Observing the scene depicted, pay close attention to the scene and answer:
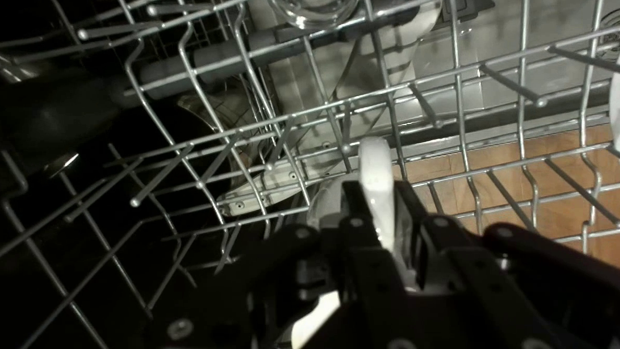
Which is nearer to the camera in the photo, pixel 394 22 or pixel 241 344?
pixel 241 344

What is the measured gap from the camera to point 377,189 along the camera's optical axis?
6.34 inches

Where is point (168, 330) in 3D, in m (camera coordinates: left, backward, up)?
(0.030, -0.082, -0.033)

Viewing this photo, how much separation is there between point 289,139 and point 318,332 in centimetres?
23.5

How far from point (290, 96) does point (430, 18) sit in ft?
1.459

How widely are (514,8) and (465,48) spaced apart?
3.49 inches

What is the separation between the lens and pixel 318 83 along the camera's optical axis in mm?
256

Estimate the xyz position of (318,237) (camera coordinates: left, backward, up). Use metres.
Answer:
(-0.003, -0.121, -0.020)

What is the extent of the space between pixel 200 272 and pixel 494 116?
0.555 metres

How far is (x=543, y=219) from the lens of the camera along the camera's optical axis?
0.949 meters

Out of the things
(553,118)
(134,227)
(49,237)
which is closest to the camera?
(49,237)

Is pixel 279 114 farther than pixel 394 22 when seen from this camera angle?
Yes

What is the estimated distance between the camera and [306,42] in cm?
23.8

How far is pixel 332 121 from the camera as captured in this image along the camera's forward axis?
27.4 centimetres

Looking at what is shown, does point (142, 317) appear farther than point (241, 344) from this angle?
Yes

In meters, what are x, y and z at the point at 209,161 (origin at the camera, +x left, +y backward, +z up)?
(0.083, -0.317, 0.011)

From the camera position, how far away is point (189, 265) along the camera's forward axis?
0.349m

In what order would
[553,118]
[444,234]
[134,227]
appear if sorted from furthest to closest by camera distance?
1. [553,118]
2. [134,227]
3. [444,234]

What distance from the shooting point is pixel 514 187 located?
35.52 inches

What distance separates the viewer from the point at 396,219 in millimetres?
163

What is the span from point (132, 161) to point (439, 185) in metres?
0.787

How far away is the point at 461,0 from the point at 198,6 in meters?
0.472

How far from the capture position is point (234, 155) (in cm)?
29.2
